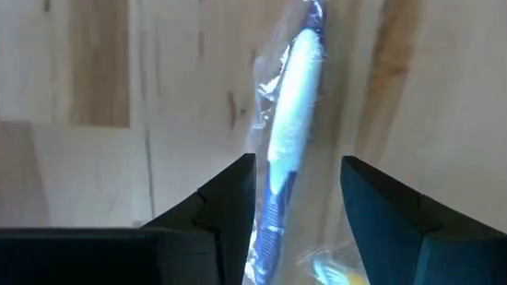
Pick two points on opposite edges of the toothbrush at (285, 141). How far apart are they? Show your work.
True span ≈ 1.3 cm
Edges: (270, 138), (304, 145)
Span in the image = √((304 - 270)² + (145 - 138)²) = 35 px
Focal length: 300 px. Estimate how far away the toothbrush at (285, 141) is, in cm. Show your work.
Distance = focal length · true span / span in the image = 300 · 1.3 / 35 = 11.1 cm
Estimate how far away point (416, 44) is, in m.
0.113
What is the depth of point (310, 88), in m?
0.108
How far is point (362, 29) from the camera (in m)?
0.109
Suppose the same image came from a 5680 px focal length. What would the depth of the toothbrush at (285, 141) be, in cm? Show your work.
Distance = focal length · true span / span in the image = 5680 · 1.3 / 35 = 211.0 cm
